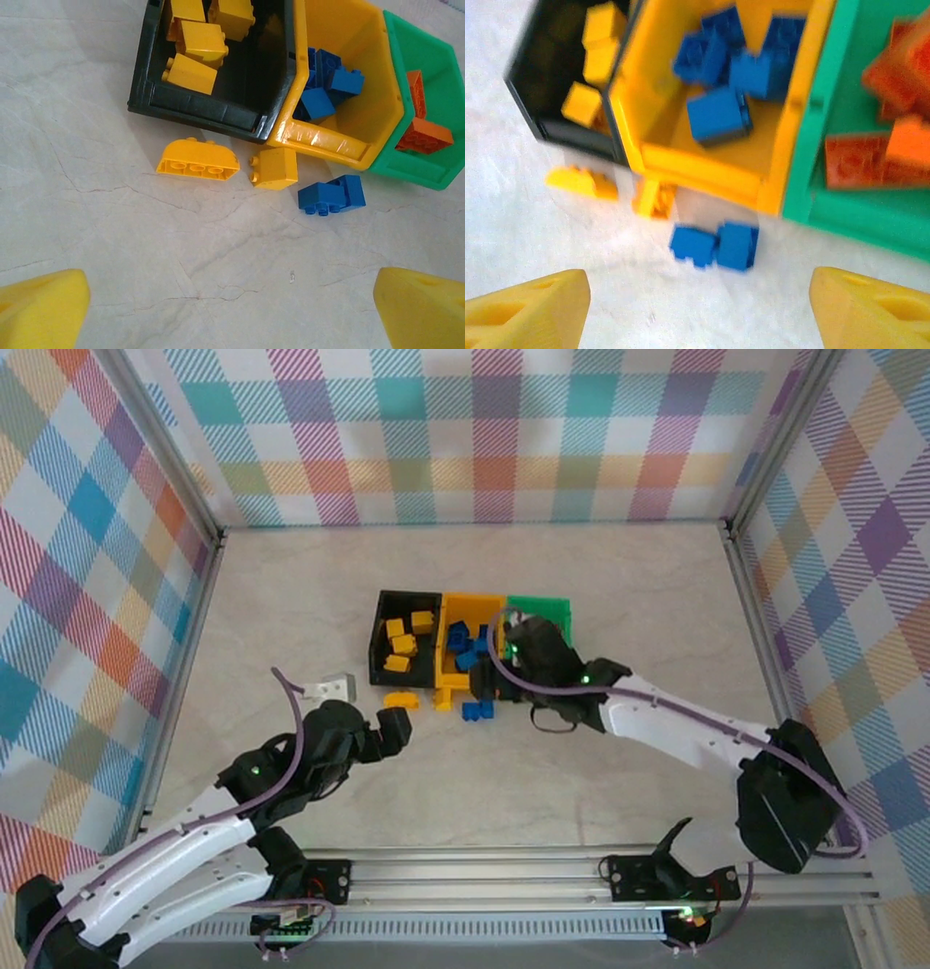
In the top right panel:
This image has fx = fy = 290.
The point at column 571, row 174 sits 253 mm from the camera.
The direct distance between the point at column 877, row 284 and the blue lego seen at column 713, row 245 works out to 127 mm.
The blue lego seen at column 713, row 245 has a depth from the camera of 196 mm.
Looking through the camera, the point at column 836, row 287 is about 77 mm away.
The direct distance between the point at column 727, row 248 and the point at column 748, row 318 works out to 60 mm.
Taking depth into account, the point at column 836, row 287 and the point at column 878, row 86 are 140 mm apart.
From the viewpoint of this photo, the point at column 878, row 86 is 166 mm away.
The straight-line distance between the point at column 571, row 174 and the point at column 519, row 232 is 116 mm.
